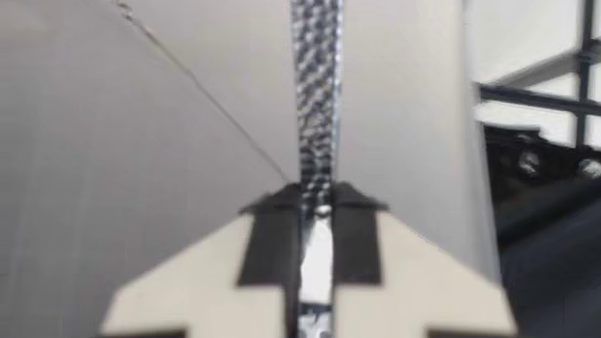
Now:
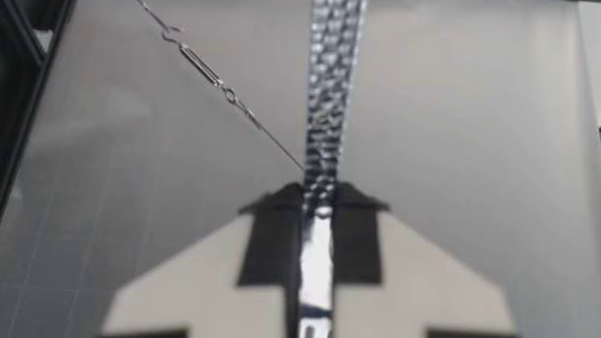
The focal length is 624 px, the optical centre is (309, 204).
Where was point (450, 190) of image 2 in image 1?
[338, 109]
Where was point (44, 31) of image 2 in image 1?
out of view
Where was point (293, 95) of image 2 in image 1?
[189, 14]
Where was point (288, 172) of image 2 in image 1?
[184, 89]
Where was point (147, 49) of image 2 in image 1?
out of view
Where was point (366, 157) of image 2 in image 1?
[260, 77]
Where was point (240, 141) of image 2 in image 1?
[136, 57]
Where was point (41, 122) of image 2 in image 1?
out of view
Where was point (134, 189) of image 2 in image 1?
[26, 101]
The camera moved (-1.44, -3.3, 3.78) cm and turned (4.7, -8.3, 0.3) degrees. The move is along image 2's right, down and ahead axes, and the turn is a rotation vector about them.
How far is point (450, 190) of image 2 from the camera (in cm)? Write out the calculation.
In image 1: (338, 109)
Lens distortion: small
Without the rotation = (338, 109) rotated by (-4.7, 8.3, -0.3) degrees = (429, 159)
Parallax in y = 159 - 190 = -31 px
Pixels from centre = 159 - 204 = -45 px
Depth = (focal length · move down - pixels from centre · move ahead) / parallax = (624 · (-3.3) - (-45) · 3.78) / (-31) = (-2059.2 - (-170.1)) / (-31) = -1889.1 / (-31) = 60.9 cm
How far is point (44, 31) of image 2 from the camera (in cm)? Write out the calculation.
In image 1: out of view, so can't triangulate
Depth ≈ 65.3 cm
